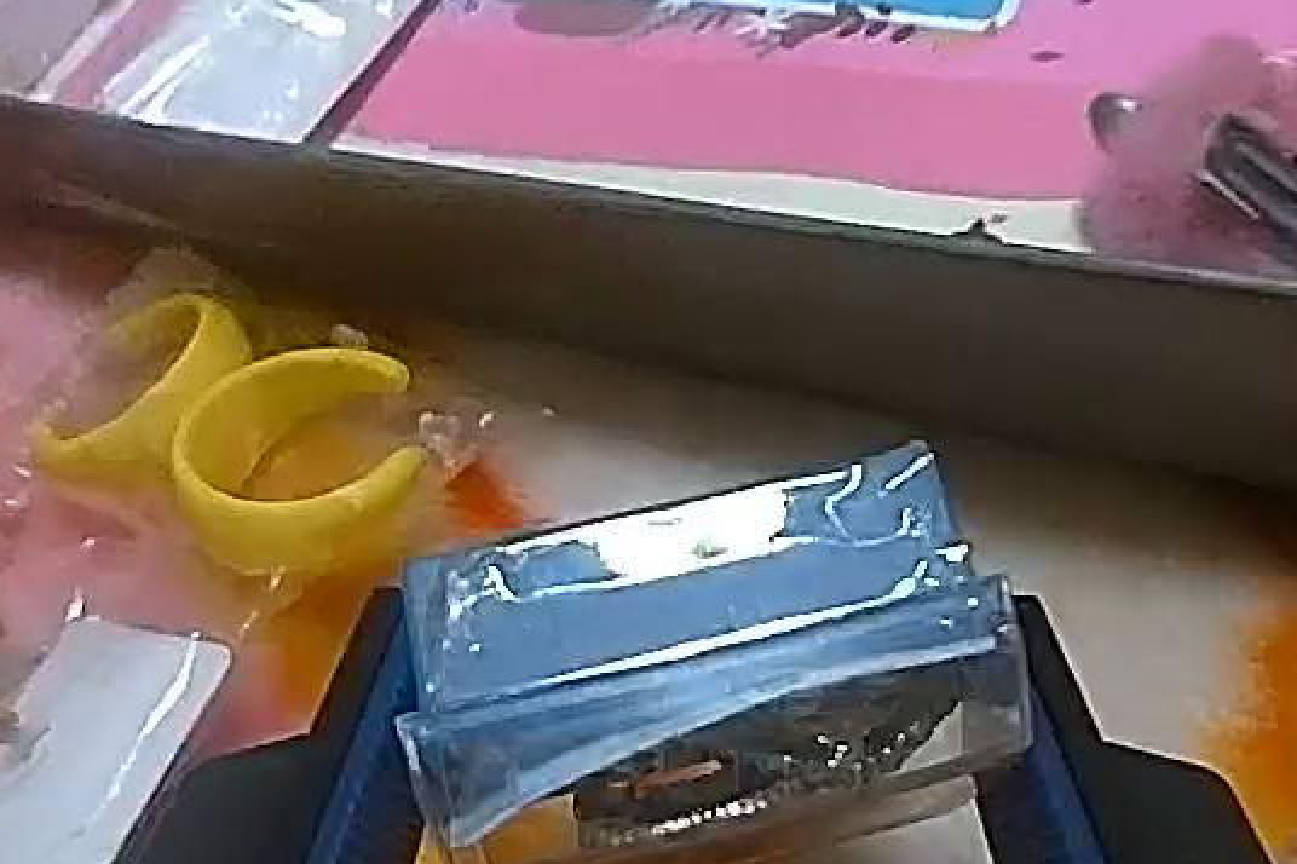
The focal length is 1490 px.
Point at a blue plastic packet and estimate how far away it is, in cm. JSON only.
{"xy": [790, 661], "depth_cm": 9.8}
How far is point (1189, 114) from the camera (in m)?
0.170
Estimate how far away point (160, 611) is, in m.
0.193
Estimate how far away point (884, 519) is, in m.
0.107
